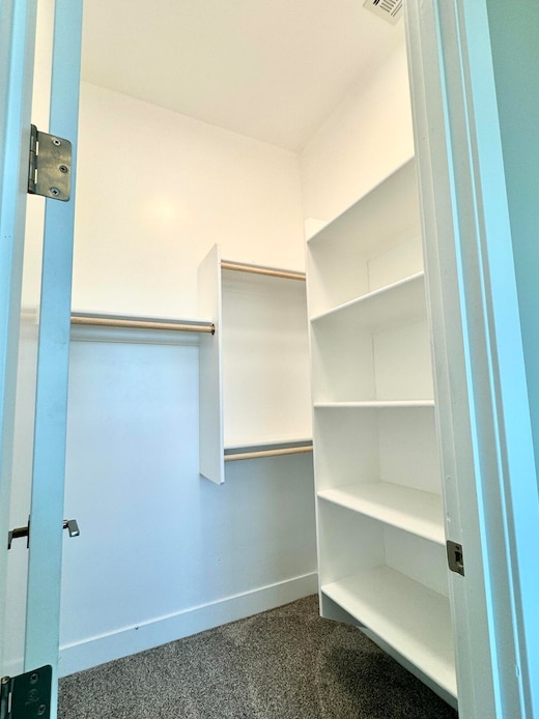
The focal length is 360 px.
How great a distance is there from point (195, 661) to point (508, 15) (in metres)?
2.45

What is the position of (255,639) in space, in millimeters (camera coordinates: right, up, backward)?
(-67, -1395, -1786)

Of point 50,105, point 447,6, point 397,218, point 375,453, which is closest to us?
point 50,105

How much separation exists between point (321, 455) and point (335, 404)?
0.29 meters

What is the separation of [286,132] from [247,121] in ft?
0.87

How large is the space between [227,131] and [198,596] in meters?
2.73

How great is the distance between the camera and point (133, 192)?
6.60ft

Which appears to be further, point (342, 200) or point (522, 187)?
point (342, 200)

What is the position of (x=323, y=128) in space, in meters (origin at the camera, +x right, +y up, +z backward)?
(0.35, 1.45, -2.26)

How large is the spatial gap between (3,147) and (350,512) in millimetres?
1781

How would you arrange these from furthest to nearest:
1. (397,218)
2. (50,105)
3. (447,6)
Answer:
(397,218) → (447,6) → (50,105)

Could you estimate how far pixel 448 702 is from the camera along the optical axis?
1351mm

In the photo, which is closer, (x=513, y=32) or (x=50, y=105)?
(x=50, y=105)

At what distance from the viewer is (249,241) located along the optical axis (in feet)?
7.47

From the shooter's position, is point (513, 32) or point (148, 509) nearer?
point (513, 32)

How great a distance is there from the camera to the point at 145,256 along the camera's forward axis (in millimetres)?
2006

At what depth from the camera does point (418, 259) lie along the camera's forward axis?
159cm

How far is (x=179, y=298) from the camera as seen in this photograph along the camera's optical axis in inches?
81.1

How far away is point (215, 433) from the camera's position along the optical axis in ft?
5.83

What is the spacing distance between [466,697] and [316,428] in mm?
1110

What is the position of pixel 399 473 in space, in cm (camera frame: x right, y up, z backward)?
(64, -56, -174)

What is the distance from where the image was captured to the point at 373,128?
1898mm

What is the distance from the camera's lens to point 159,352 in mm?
1959
